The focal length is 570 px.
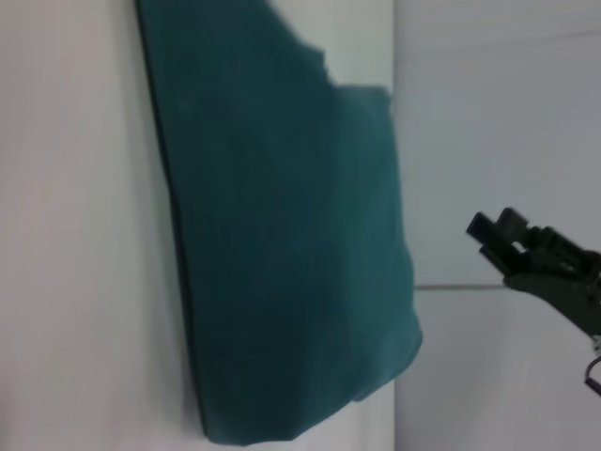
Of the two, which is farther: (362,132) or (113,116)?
(362,132)

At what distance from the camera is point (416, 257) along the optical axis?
0.813 meters

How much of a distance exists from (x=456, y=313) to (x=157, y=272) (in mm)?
621

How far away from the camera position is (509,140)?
31.49 inches

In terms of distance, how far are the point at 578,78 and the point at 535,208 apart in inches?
7.42

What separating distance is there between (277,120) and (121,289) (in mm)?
86

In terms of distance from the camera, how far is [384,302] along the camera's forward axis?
27.2cm

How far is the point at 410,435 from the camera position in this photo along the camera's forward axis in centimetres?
75.9

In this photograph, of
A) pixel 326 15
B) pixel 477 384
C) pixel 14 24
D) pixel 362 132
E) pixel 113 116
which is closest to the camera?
pixel 14 24

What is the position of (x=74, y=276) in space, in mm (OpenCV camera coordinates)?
(-68, 15, 178)

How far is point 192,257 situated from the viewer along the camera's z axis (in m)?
0.234

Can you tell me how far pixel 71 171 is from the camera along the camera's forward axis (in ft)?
0.588

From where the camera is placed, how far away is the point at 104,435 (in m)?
0.190

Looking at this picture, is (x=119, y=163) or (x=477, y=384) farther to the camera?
(x=477, y=384)

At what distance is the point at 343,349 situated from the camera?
0.797ft

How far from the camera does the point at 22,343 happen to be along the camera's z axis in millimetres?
158

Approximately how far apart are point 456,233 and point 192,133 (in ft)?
2.087

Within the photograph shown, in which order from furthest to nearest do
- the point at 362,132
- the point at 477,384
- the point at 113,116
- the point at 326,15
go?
the point at 477,384 → the point at 326,15 → the point at 362,132 → the point at 113,116

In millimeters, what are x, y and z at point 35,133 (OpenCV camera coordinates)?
(-74, -27, 166)

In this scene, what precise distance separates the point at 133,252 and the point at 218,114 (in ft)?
0.201

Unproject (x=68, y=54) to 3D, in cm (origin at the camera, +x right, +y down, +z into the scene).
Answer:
(-7.1, -5.5, 18.1)

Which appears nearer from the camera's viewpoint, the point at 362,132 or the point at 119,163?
the point at 119,163

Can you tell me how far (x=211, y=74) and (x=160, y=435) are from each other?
0.457 feet
